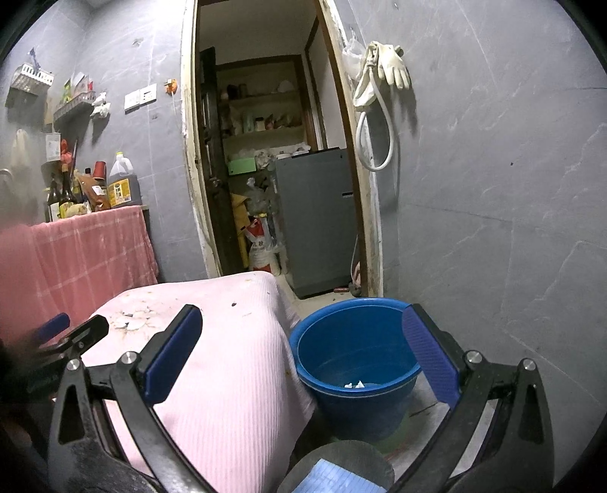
is the surface at <168, 314> behind the surface at <249, 255> depth-wise
A. Yes
B. No
B
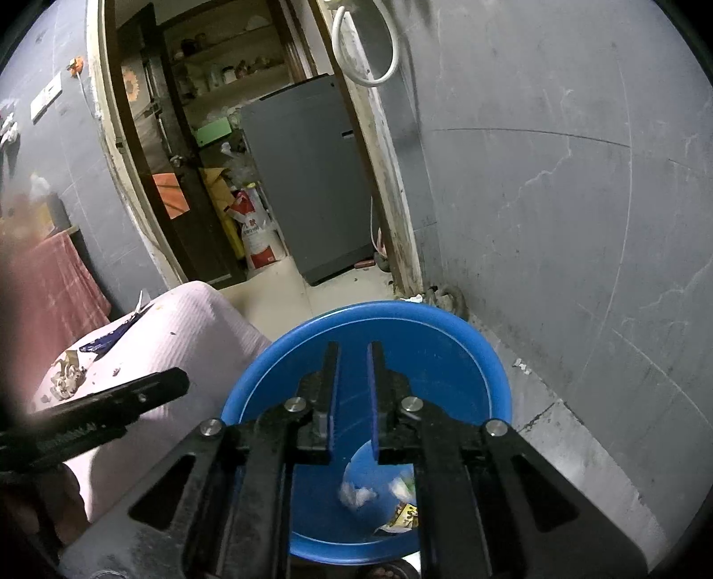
is the surface at <348, 485> behind the surface at <220, 222> depth-wise
A. No
B. Yes
A
